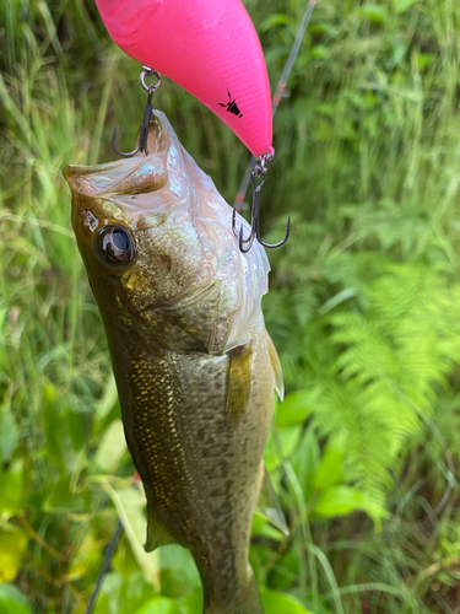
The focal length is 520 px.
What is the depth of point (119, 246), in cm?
15.8
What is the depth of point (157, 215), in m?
0.159
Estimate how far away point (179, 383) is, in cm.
17.4
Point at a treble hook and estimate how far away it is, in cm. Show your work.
Position in the image: (145, 116)
Edges: (129, 156), (155, 70)
Size in pixels = sqrt((155 - 129)^2 + (156 - 70)^2) = 90 px
Real size: about 2.6 cm
Distance from the camera = focal length * real size / size in pixels = 520 * 2.6 / 90 = 15.0 cm
